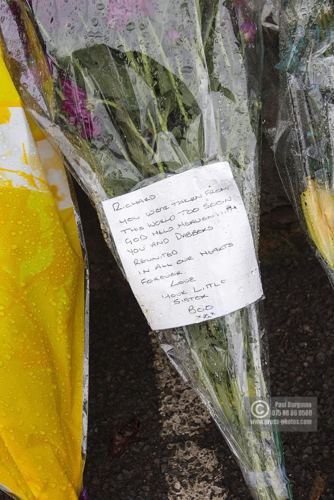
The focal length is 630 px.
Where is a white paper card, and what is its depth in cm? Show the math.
Position in the image: (186, 246)
Edge pixels: (166, 178), (208, 318)
Apparent span = sqrt((208 - 166)^2 + (318 - 178)^2) = 146 px
Actual span: about 11.3 cm
Distance = focal length * actual span / apparent span = 630 * 11.3 / 146 = 48.8 cm
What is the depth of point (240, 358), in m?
0.495
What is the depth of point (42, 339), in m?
0.515
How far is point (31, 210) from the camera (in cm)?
51.4
